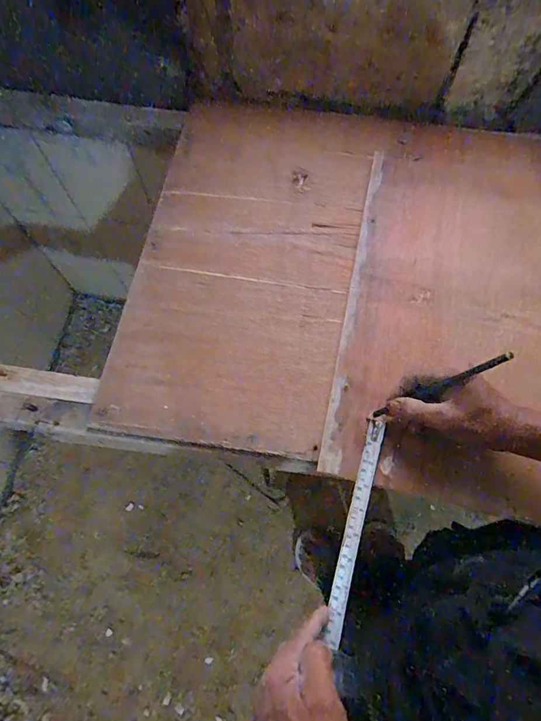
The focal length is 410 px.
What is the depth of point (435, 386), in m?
0.408
